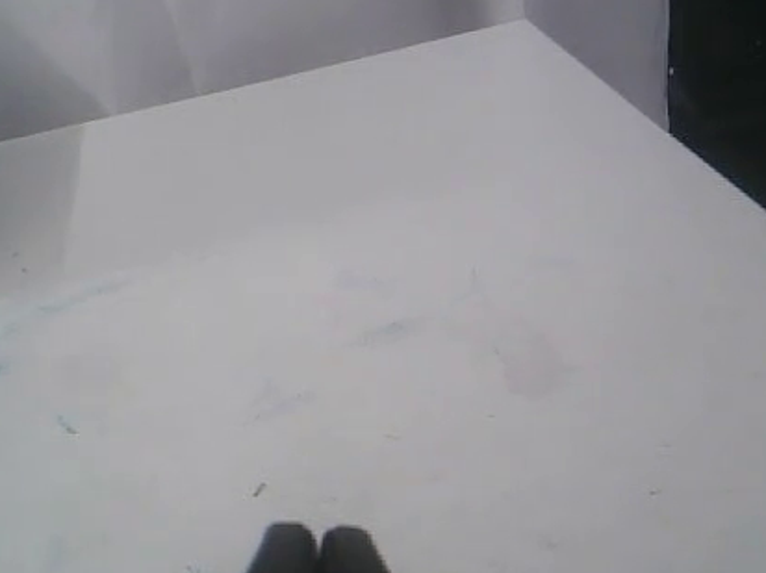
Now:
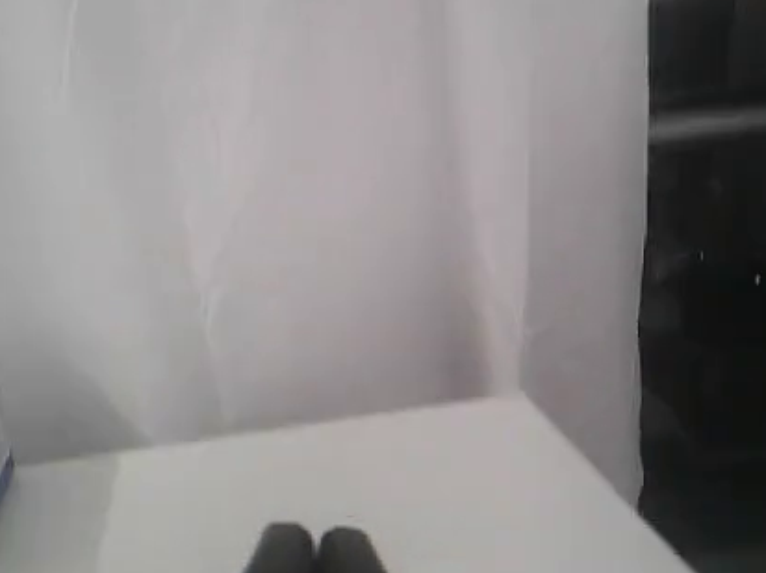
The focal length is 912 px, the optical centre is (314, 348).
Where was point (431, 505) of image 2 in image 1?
[429, 139]
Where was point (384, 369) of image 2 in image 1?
[370, 9]
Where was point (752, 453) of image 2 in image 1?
[760, 115]
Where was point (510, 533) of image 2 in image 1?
[519, 156]
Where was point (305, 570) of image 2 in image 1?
on the gripper
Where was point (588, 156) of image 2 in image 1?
out of view
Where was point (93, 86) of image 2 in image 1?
out of view
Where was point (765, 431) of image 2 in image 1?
out of view
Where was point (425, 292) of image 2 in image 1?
out of view
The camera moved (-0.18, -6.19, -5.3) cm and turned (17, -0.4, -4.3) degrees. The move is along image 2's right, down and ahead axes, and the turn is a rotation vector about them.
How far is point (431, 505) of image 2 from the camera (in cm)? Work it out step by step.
In image 1: (429, 139)
Lens distortion: small
Without the rotation = (429, 139) rotated by (-17, 0.4, 4.3) degrees = (438, 422)
Shift in y = 422 - 505 = -83 px
Pixels from centre = 422 - 348 = 74 px
Depth = (focal length × move down - pixels from centre × move ahead) / shift = (912 × (-6.19) - 74 × (-5.3)) / (-83) = (-5645.28 - (-392.2)) / (-83) = -5253.08 / (-83) = 63.3 cm
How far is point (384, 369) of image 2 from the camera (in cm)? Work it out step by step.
In image 1: (370, 9)
Lens distortion: small
Without the rotation = (370, 9) rotated by (-17, 0.4, 4.3) degrees = (387, 299)
Shift in y = 299 - 369 = -70 px
Pixels from centre = 299 - 348 = -49 px
Depth = (focal length × move down - pixels from centre × move ahead) / shift = (912 × (-6.19) - (-49) × (-5.3)) / (-70) = (-5645.28 - 259.7) / (-70) = -5904.98 / (-70) = 84.4 cm
